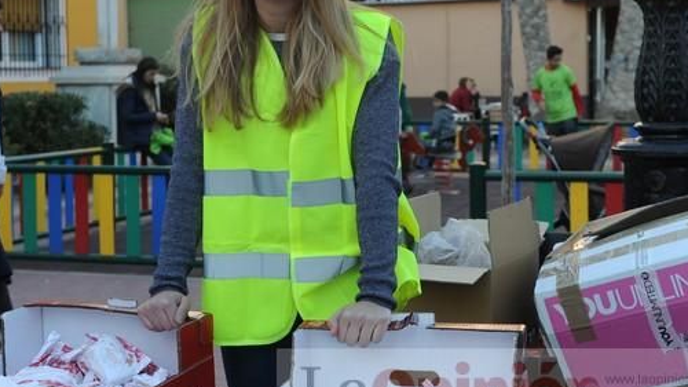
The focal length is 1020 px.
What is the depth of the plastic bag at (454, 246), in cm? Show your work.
Edges: (417, 247), (490, 253)
Actual span ≈ 23.6 cm
Apparent span = sqrt((490 - 417)^2 + (253 - 247)^2) = 73 px
Distance = focal length * actual span / apparent span = 1020 * 23.6 / 73 = 329.8 cm
